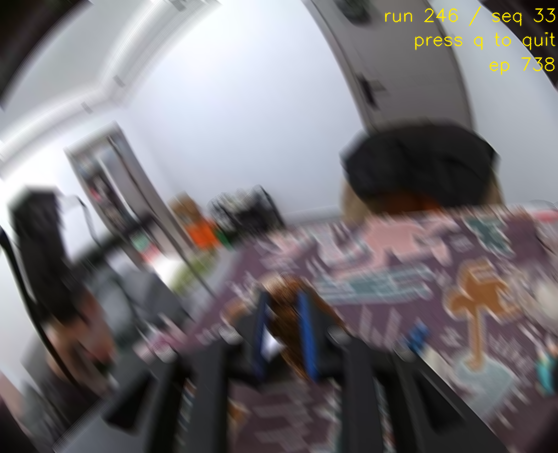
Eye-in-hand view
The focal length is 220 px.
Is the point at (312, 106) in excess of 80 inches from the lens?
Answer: No
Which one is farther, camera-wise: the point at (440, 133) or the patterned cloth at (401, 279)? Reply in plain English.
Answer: In terms of distance to the camera, between the point at (440, 133) and the patterned cloth at (401, 279) the larger belongs to the point at (440, 133).
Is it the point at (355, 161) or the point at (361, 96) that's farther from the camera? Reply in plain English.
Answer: Between the point at (361, 96) and the point at (355, 161), the one that lies farther from the camera is the point at (361, 96).
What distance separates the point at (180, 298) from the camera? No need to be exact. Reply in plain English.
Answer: From the lens, the point at (180, 298) is about 79 inches away.
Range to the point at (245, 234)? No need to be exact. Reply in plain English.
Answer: In camera coordinates, the point at (245, 234) has a depth of 86 inches.
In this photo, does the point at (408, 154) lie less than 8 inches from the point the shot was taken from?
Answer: No
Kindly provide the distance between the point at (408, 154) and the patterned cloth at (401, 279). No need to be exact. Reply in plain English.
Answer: In the real scene, the point at (408, 154) and the patterned cloth at (401, 279) are separated by 15 inches, point to point.
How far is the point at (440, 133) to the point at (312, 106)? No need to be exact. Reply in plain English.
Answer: Measured point to point, the point at (440, 133) and the point at (312, 106) are 47 inches apart.
